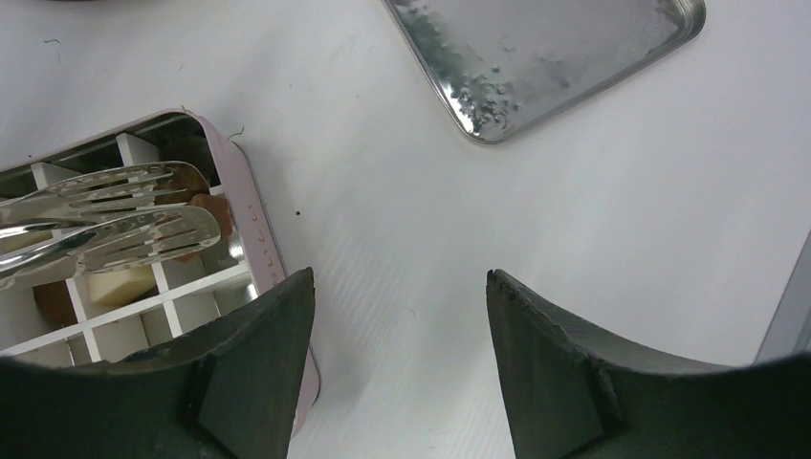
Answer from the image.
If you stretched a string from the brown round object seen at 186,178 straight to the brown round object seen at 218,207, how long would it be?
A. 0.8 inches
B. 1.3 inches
A. 0.8 inches
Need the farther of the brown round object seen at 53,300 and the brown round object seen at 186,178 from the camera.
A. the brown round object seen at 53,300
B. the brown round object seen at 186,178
A. the brown round object seen at 53,300
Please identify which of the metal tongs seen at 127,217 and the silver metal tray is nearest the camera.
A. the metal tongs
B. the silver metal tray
A. the metal tongs
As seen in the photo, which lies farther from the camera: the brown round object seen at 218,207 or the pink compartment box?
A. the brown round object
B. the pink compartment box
B. the pink compartment box
